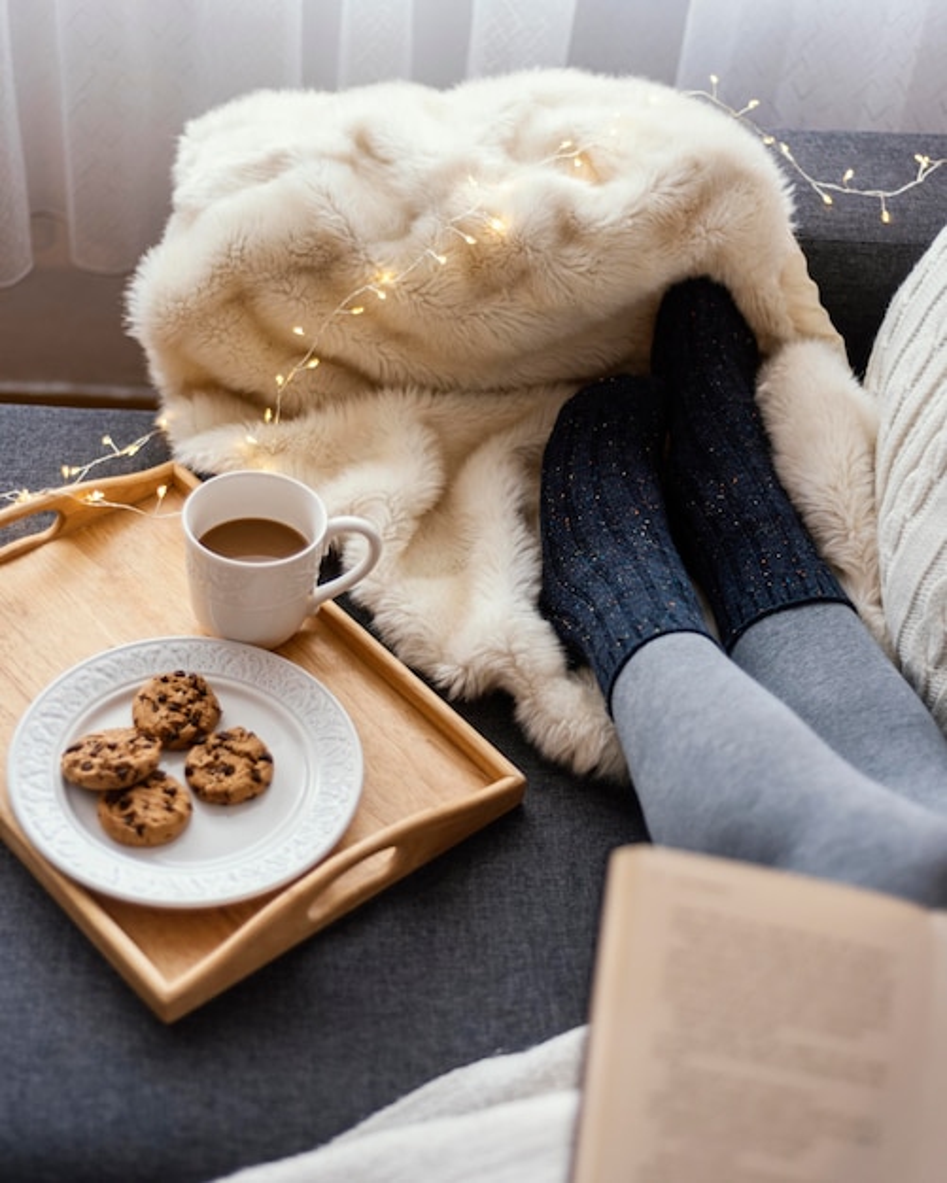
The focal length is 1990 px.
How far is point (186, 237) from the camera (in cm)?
139.3
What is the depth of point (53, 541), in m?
1.292
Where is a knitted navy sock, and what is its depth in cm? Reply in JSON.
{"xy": [728, 469], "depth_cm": 139.3}
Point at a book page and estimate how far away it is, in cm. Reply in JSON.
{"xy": [753, 1028], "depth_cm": 84.5}
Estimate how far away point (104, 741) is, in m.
1.120
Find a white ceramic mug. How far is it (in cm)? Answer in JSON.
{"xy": [265, 575], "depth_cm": 117.1}
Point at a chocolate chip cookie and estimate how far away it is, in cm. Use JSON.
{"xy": [110, 758], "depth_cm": 110.6}
